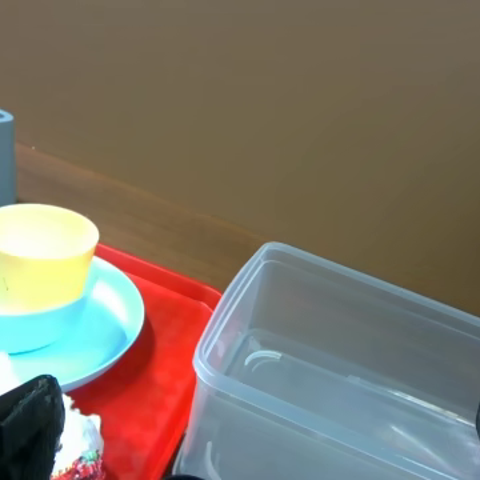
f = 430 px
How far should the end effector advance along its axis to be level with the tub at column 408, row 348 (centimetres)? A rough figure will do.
I'd say 24 centimeters.
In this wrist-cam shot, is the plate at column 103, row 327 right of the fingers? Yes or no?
No
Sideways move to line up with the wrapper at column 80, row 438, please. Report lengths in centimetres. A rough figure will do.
Around 10 centimeters to the left.
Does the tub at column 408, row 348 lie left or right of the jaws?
Right, no doubt.
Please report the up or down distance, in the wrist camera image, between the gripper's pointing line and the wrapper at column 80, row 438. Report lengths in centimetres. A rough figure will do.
Around 11 centimeters down, I think.
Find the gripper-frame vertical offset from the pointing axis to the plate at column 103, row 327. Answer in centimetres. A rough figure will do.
Move the gripper 14 centimeters down.
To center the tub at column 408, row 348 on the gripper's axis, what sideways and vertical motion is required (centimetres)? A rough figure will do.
Shift 12 centimeters to the right and 18 centimeters down.
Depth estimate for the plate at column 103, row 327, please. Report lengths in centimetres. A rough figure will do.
36 centimeters, roughly.
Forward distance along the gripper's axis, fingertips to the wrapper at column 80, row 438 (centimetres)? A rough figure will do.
Approx. 9 centimeters.
